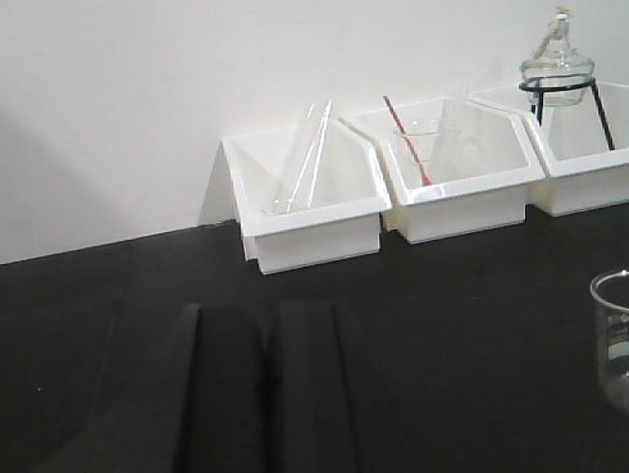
In camera coordinates, the point at (92, 332) has a depth of 60cm.
From where the picture was taken, the point at (94, 406) is about 49cm away.
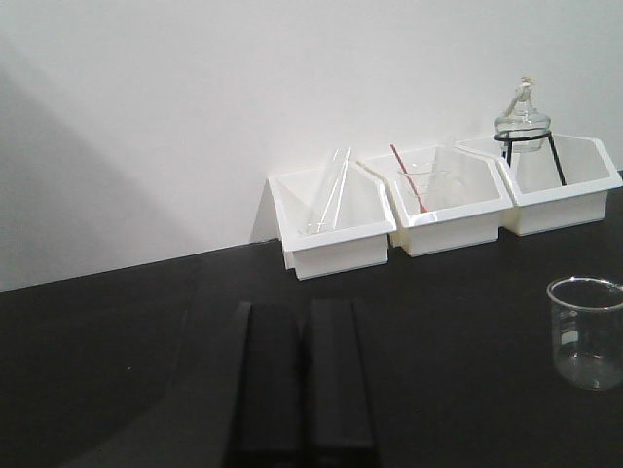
In camera coordinates, the point at (366, 220) has a depth of 71cm.
From where the picture was taken, the point at (45, 278) is about 83cm away.
